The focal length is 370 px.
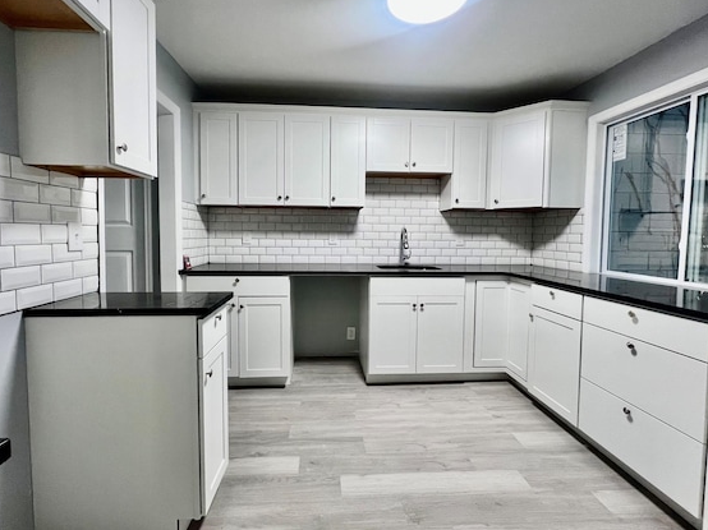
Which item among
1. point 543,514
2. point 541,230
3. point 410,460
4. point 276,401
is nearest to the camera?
point 543,514

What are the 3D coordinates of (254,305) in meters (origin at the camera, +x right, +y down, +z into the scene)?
(-0.74, 0.30, 2.76)

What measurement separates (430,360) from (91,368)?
7.37ft

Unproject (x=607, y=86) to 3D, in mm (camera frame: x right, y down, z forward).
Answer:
(1843, -1306, 2690)

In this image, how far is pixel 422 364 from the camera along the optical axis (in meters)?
2.92

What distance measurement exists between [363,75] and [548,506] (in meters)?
2.82

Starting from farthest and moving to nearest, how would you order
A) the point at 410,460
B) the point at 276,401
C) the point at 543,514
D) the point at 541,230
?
1. the point at 541,230
2. the point at 276,401
3. the point at 410,460
4. the point at 543,514

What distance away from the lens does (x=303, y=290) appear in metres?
3.41

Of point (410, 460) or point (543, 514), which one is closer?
point (543, 514)

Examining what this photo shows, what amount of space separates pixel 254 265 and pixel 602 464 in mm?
2635

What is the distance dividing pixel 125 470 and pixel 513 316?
2.59 metres

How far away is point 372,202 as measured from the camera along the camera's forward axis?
338cm

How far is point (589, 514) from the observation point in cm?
166

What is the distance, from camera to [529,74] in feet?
9.11

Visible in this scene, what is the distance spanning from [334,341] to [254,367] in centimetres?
90

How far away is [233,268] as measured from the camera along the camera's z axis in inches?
111

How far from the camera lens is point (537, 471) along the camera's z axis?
193cm

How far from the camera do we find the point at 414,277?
2.85 m

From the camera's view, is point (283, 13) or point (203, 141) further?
point (203, 141)

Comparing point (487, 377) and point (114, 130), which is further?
point (487, 377)

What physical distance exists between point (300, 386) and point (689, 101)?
312 centimetres

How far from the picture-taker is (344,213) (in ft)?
11.0

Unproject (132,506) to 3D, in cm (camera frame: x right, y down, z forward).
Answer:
(-84, 91, 141)
